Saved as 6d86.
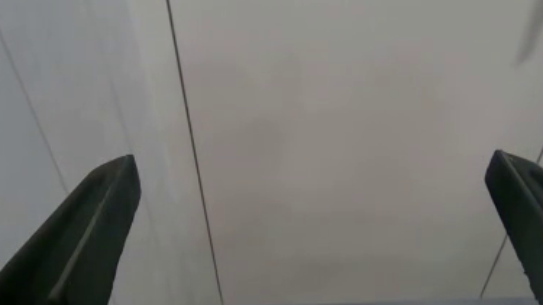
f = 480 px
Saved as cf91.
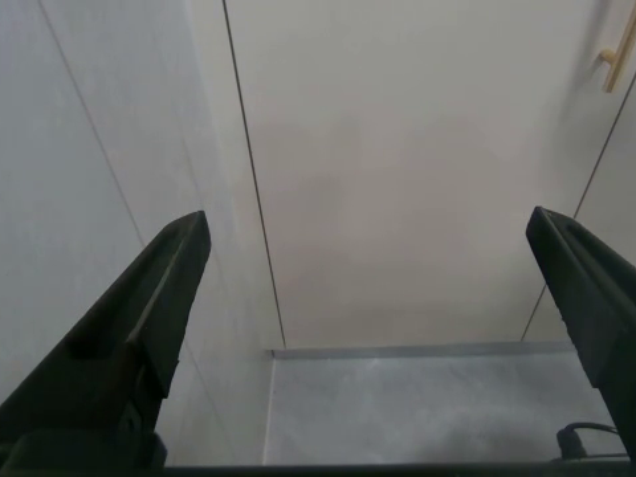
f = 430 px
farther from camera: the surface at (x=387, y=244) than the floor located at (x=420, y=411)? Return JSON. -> {"result": false}
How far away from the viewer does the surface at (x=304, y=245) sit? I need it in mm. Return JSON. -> {"result_mm": 562}
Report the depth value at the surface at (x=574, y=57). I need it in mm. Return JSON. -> {"result_mm": 394}
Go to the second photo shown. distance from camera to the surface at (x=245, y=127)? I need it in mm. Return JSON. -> {"result_mm": 450}
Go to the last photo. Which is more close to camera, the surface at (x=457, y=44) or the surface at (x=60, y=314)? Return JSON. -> {"result": "surface at (x=60, y=314)"}
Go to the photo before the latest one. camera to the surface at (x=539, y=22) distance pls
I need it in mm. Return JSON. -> {"result_mm": 433}
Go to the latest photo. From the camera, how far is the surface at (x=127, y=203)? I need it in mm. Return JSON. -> {"result_mm": 258}
